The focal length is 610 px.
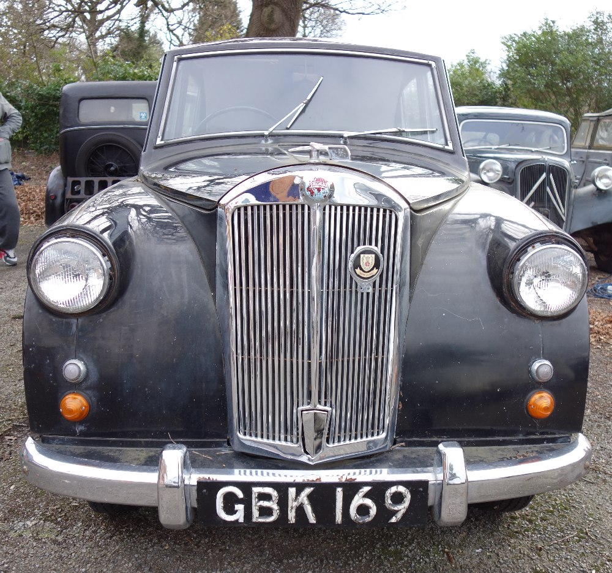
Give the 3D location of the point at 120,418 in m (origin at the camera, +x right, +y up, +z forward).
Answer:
(-0.62, -0.44, 2.04)

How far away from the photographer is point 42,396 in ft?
6.68

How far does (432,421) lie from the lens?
2.08m

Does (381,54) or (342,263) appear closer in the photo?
(342,263)

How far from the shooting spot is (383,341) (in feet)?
6.68

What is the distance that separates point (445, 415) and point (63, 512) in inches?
65.3

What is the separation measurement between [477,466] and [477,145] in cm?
670

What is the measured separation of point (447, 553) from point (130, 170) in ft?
15.1

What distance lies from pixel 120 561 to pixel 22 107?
58.8 ft

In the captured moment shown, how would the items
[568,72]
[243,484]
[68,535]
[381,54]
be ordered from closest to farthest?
[243,484], [68,535], [381,54], [568,72]

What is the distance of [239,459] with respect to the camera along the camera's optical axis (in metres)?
1.99

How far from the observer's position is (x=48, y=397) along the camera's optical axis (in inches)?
80.1

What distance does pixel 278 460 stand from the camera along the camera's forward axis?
2.01 meters

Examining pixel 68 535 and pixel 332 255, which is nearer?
pixel 332 255

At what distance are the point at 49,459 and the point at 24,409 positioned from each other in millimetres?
1645

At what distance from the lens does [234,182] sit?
84.3 inches

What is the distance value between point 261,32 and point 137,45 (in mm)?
10908

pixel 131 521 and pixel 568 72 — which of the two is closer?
pixel 131 521

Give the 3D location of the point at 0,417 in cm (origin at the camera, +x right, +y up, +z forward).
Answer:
(-168, -72, 332)

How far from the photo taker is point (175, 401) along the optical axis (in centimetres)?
205

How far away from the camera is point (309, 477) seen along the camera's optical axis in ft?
6.08

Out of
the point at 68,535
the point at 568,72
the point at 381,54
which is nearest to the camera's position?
the point at 68,535

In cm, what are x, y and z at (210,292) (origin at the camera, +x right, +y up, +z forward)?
(-33, -2, 210)
